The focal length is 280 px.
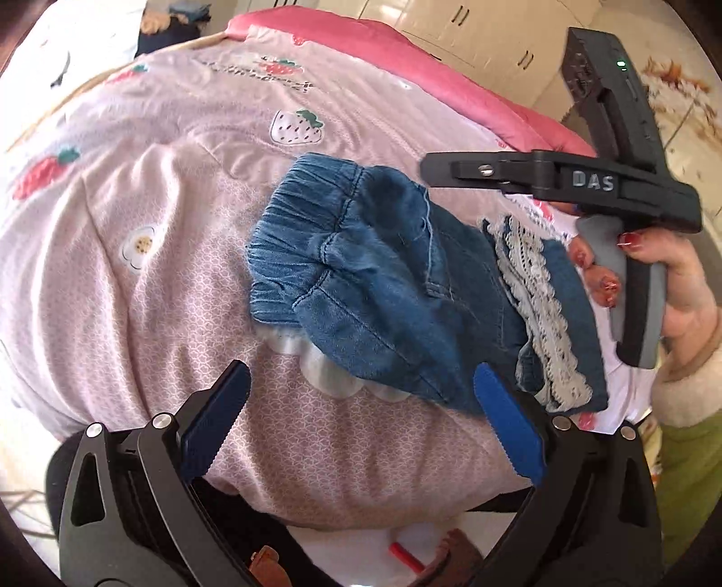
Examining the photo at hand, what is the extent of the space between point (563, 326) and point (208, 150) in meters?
0.345

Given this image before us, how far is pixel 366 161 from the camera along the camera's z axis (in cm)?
29.1

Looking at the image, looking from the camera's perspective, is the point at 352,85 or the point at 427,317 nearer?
the point at 427,317

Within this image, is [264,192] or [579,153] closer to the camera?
[264,192]

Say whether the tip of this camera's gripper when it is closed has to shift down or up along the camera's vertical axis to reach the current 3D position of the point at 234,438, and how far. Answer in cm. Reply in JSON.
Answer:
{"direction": "down", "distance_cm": 3.9}

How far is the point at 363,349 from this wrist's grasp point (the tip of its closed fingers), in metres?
0.006

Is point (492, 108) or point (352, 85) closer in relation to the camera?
point (352, 85)

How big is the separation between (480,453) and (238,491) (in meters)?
0.161

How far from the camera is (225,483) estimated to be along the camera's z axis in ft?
0.326

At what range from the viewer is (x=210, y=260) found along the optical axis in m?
0.148

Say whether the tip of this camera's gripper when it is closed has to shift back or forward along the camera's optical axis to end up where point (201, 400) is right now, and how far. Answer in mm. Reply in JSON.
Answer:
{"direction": "back", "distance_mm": 58}

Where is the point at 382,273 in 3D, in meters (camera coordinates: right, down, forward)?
(0.011, -0.007, 0.133)

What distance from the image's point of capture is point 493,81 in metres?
1.970

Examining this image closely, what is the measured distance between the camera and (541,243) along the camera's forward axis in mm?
252

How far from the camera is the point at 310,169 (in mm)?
149

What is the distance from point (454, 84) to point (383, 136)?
502mm

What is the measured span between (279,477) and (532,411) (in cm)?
12.0

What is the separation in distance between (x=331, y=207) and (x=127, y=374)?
0.477 ft

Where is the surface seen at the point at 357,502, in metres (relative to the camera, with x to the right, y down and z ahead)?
(-0.002, 0.117, 0.119)

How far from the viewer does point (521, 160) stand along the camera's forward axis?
0.342 feet

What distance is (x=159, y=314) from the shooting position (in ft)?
0.402

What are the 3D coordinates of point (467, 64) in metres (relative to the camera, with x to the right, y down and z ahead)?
(1.027, -2.155, 1.874)

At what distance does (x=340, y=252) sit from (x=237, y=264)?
6.7 centimetres

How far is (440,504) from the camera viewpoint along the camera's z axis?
137 millimetres

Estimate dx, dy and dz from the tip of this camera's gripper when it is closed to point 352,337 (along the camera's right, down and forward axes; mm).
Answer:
(-4, -11, 3)

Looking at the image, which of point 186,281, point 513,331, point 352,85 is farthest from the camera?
point 352,85

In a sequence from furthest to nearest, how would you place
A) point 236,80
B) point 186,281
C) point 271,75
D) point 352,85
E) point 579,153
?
1. point 579,153
2. point 352,85
3. point 271,75
4. point 236,80
5. point 186,281
